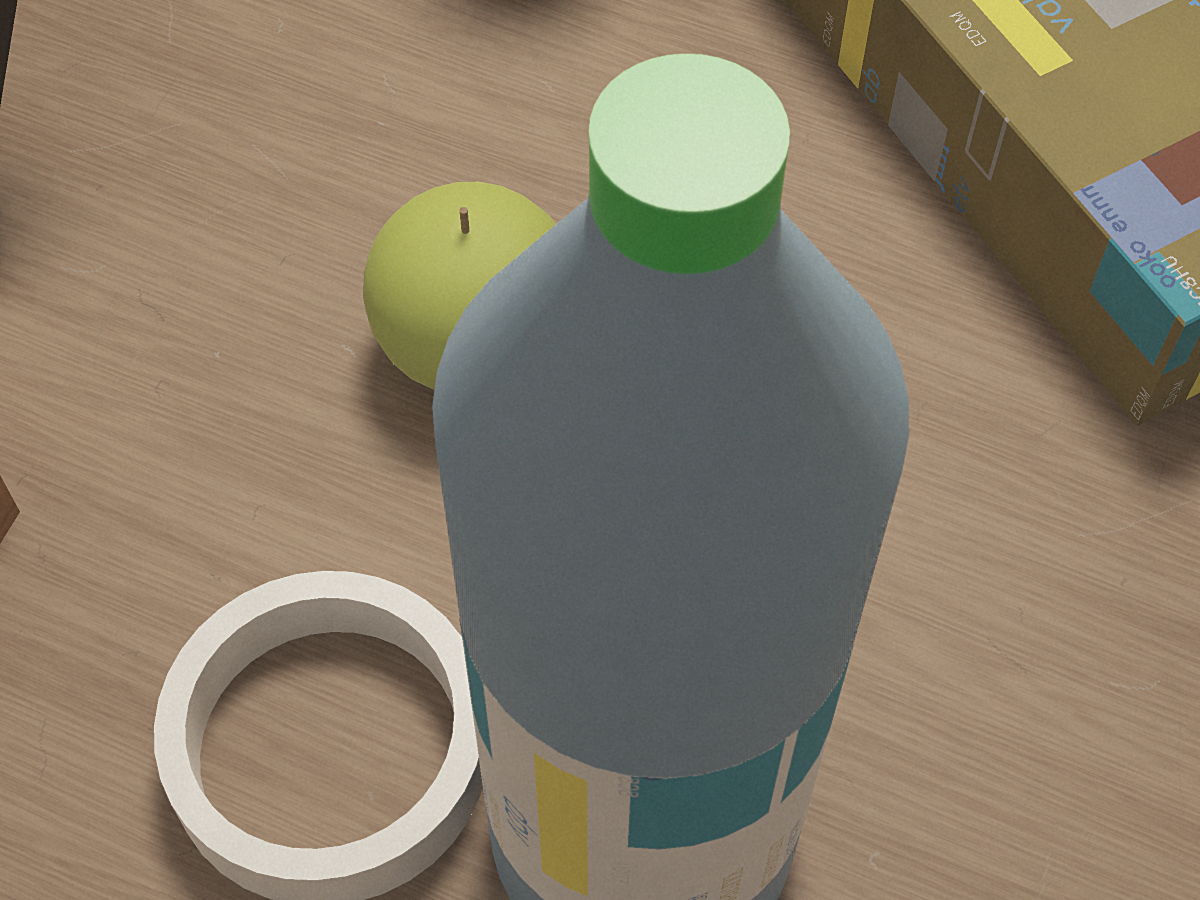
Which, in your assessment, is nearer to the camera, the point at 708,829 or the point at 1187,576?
the point at 708,829

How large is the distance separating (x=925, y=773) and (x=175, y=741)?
21.6 centimetres

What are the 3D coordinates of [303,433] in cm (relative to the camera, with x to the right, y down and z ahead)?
(-9.5, -0.5, 62.5)

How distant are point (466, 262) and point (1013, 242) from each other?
18.8cm

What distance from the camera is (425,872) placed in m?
0.553

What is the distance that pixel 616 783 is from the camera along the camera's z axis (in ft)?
1.346

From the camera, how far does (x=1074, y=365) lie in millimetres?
639

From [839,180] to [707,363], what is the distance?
381mm

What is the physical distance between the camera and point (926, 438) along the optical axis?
2.050 feet

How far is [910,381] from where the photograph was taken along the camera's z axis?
0.636m

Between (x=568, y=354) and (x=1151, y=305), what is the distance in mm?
320

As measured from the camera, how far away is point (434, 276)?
58.4cm

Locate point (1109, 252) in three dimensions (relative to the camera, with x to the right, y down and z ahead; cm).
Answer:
(15.6, -6.0, 59.5)

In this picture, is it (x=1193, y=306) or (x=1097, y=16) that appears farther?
(x=1097, y=16)

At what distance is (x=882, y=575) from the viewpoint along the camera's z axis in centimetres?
60.0

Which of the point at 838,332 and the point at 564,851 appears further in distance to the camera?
the point at 564,851

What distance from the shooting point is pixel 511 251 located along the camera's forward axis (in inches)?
23.13

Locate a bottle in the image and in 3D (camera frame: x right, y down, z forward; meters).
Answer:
(664, 505), at (0.011, 0.009, 0.325)
